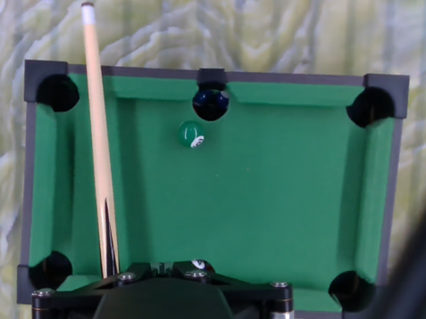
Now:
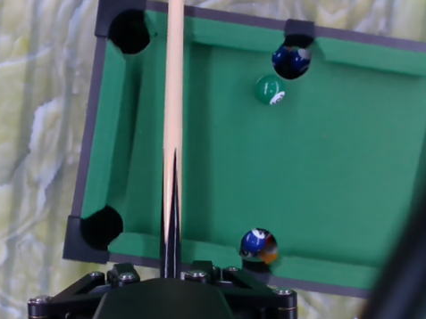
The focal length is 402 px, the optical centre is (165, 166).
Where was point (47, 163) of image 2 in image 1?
[6, 212]
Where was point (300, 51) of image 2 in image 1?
[221, 92]
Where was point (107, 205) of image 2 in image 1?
[54, 251]
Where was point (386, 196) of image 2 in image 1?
[313, 221]
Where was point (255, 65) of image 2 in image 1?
[177, 112]
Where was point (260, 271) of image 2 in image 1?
hidden
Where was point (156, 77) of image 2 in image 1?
[88, 130]
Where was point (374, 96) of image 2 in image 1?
[292, 129]
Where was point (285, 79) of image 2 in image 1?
[206, 122]
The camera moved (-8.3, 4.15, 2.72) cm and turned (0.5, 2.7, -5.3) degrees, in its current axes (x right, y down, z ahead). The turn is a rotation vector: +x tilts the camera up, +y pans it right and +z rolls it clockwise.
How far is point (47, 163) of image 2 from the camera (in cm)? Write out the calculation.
Match in image 1: (6, 212)
Lens distortion: small
Corrected for the turn = (6, 212) rotated by (-0.5, -2.7, 5.3) degrees = (-20, 200)
Disparity in x = -20 − 47 = -67 px
Pixels from centre = -20 − 165 = -185 px
Depth = (focal length × move right − pixels from centre × move ahead) ÷ disparity = (402 × (-8.3) − (-185) × 2.72) ÷ (-67) = (-3336.6 − (-503.2)) ÷ (-67) = -2833.4 ÷ (-67) = 42.3 cm
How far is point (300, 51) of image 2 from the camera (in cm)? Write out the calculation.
Match in image 1: (221, 92)
Lens distortion: small
Corrected for the turn = (221, 92) rotated by (-0.5, -2.7, 5.3) degrees = (208, 101)
Disparity in x = 208 − 300 = -92 px
Pixels from centre = 208 − 165 = 43 px
Depth = (focal length × move right − pixels from centre × move ahead) ÷ disparity = (402 × (-8.3) − 43 × 2.72) ÷ (-92) = (-3336.6 − 116.96) ÷ (-92) = -3453.56 ÷ (-92) = 37.5 cm
